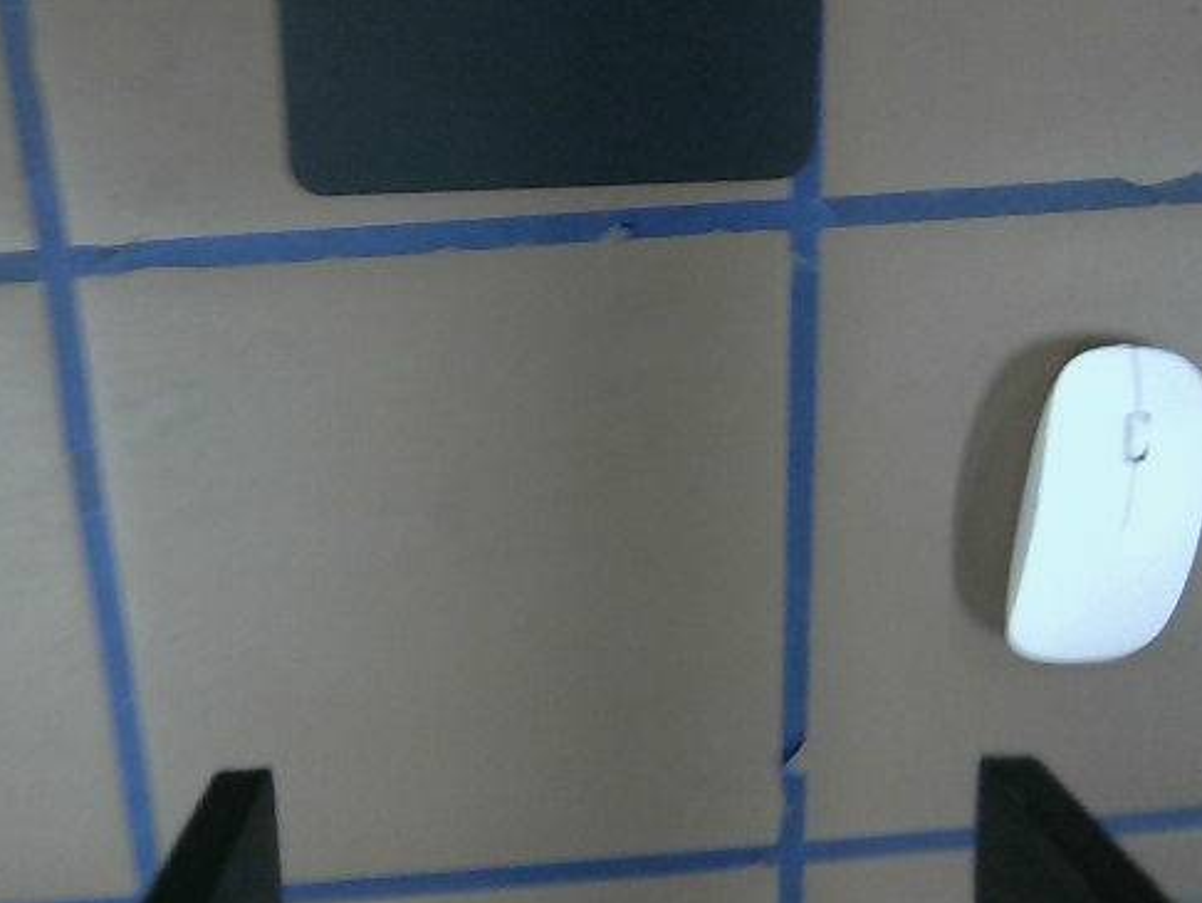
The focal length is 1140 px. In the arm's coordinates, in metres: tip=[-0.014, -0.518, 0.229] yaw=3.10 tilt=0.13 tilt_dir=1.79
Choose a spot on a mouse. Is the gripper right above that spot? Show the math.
Mouse: pixel (1126, 441)
Spot straight below the gripper: (549, 405)
Gap right in the image ≈ 0.186 m
Gap up in the image ≈ -0.013 m
Image right, in the arm's axes = (cos(yaw), sin(yaw)) = (cos(3.10), sin(3.10)) = (-0.999, 0.042)
Image up, in the arm's axes = (-sin(yaw), cos(yaw)) = (-0.042, -0.999)
Move = gap right × image right + gap up × image up = 0.186 × (-0.999, 0.042) + (-0.013) × (-0.042, -0.999) = (-0.185, 0.021) m
Target = tip + move = (-0.014, -0.518) + (-0.185, 0.021) = (-0.199, -0.497) m
Length of the move = √((-0.185)² + 0.021²) = 0.186 m
Lined up (within 0.02 m)? 0.186 ≥ 0.02, so no
